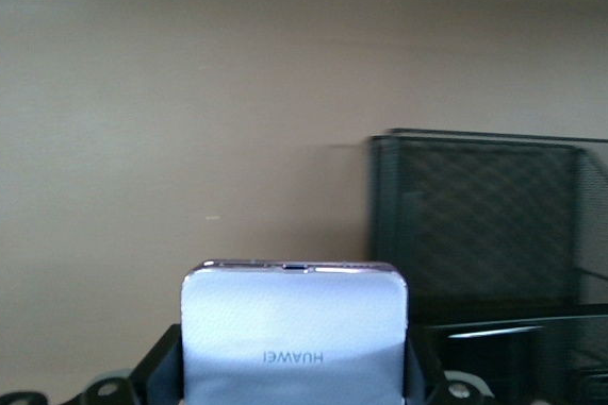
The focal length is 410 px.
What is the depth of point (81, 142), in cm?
36.7
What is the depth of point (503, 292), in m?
0.440
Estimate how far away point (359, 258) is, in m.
0.413
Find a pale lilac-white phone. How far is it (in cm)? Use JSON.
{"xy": [295, 343], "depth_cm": 13.9}
